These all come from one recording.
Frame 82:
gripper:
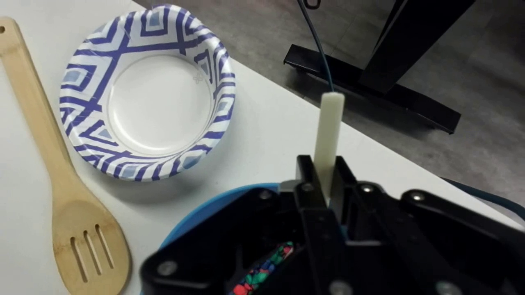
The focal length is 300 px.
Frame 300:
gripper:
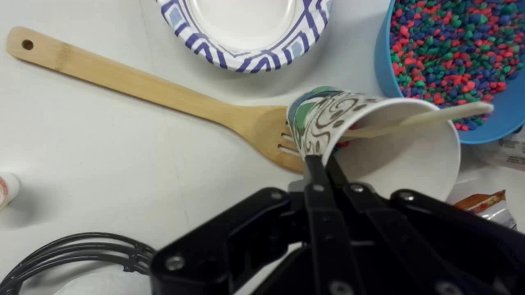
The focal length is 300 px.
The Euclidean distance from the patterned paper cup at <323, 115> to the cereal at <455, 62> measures nineteen centimetres.
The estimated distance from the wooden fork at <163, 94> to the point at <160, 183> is eight centimetres.
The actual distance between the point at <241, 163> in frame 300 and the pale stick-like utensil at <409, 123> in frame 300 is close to sixteen centimetres.
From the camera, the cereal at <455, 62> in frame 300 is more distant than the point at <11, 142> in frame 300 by five centimetres.
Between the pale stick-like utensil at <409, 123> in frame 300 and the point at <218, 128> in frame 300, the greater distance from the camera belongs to the point at <218, 128> in frame 300.
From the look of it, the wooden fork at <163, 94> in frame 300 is twenty-six centimetres from the camera.
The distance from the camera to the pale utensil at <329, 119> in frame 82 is fourteen centimetres.
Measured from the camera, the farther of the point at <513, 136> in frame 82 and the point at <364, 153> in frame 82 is the point at <513, 136> in frame 82.
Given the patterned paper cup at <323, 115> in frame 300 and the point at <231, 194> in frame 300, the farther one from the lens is the point at <231, 194> in frame 300.
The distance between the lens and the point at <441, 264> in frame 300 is eight centimetres.
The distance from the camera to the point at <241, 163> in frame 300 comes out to twenty-nine centimetres.
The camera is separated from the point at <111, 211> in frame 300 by twenty-seven centimetres.
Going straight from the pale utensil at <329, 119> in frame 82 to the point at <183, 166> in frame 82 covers fourteen centimetres.
